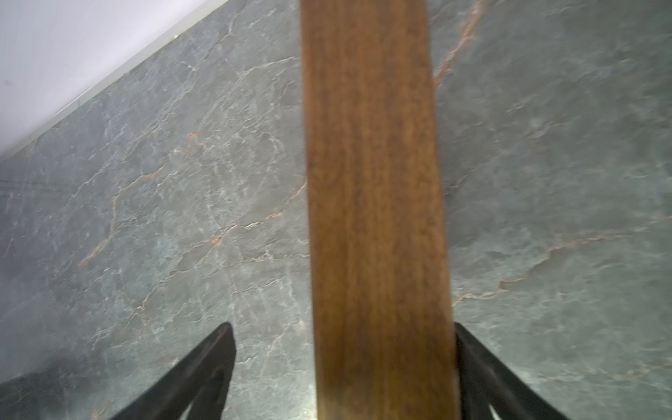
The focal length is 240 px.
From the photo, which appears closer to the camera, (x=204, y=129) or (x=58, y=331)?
(x=204, y=129)

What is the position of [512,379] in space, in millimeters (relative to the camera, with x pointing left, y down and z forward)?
(-45, 43, 61)

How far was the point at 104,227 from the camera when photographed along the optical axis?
0.920 feet

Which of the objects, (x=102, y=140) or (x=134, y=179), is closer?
(x=134, y=179)

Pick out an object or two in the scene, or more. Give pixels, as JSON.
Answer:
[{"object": "bar", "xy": [375, 182]}]

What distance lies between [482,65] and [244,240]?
8.23 inches

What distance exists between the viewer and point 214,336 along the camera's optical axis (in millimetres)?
85

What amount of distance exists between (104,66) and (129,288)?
0.240 meters

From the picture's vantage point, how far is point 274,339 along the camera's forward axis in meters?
0.189

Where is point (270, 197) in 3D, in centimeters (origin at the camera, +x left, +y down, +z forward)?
(5.6, -0.6, 19.6)

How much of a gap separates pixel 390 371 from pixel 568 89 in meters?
0.163

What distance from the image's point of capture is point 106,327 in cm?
27.1

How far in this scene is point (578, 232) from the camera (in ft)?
0.410

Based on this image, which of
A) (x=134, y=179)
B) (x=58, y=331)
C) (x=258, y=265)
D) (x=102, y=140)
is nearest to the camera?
(x=258, y=265)

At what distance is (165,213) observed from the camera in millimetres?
242

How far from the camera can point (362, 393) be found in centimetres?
7.8

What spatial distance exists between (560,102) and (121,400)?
45.8 cm

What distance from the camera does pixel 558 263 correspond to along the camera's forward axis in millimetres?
128
